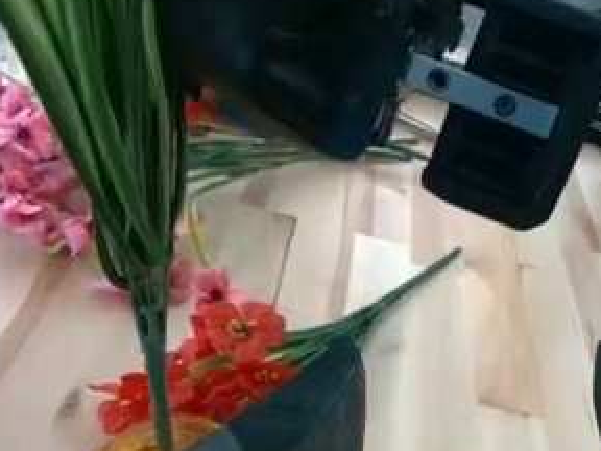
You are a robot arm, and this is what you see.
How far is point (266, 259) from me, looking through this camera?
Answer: That's 0.466 meters.
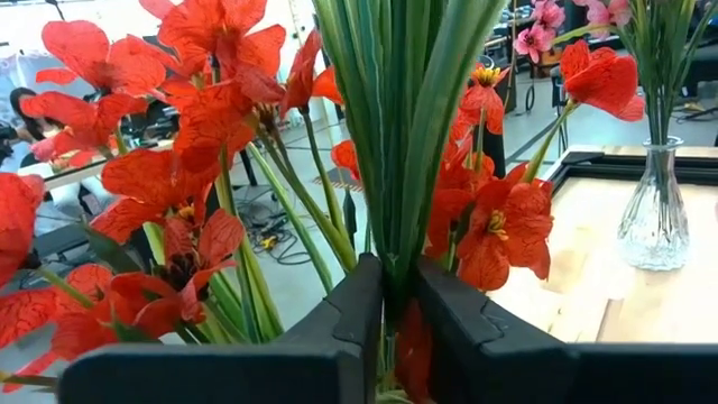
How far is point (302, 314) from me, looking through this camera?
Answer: That's 1.886 meters.
